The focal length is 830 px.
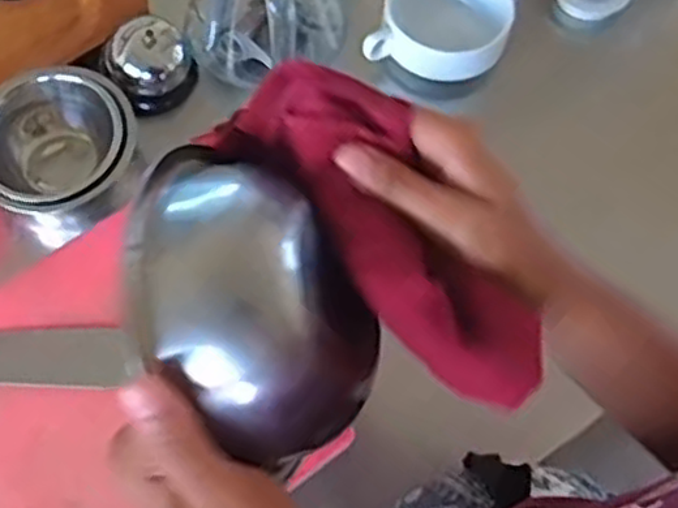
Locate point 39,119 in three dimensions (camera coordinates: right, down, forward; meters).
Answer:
(-0.236, -0.106, 0.625)

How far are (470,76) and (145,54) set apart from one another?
0.268m

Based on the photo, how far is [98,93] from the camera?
63.3cm

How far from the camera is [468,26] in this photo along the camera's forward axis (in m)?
0.697

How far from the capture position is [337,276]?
0.323m

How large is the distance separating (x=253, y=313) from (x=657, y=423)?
0.650 feet

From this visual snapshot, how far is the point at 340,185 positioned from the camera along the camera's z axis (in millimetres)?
325

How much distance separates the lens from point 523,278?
335 millimetres

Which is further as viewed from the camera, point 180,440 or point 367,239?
point 367,239

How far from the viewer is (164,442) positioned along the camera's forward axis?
27.9 cm

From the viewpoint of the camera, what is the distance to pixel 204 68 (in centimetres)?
68.3

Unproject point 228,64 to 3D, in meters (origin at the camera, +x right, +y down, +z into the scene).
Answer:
(-0.094, -0.160, 0.681)

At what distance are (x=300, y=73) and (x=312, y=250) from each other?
0.070 m

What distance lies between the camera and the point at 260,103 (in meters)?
0.334

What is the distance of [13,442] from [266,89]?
0.358m

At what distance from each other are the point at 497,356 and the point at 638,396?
0.367ft

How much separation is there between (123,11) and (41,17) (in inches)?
3.09

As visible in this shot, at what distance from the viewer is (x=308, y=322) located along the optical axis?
30.5cm

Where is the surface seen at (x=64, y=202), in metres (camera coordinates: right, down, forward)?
(-0.210, -0.039, 0.613)
